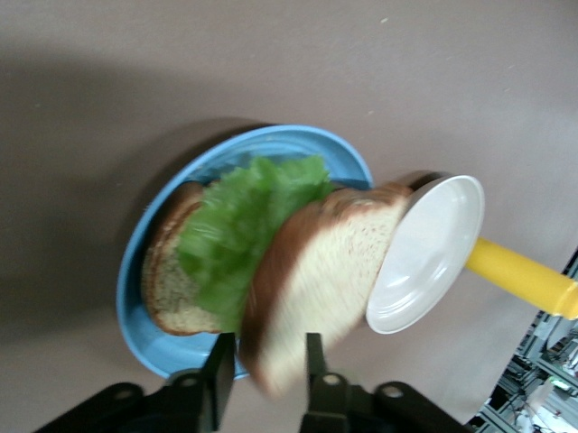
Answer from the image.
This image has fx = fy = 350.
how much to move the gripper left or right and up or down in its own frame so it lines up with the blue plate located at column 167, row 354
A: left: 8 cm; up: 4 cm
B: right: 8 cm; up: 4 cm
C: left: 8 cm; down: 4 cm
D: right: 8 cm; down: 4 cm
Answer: C: left: 8 cm; down: 4 cm
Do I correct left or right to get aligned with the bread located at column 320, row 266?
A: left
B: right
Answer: B: right
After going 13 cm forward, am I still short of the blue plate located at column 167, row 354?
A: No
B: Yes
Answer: A: No
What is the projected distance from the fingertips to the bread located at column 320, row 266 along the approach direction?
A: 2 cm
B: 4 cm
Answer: A: 2 cm
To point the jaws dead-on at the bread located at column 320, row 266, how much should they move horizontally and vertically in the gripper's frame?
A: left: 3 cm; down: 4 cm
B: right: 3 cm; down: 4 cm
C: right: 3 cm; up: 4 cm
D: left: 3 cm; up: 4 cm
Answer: C: right: 3 cm; up: 4 cm
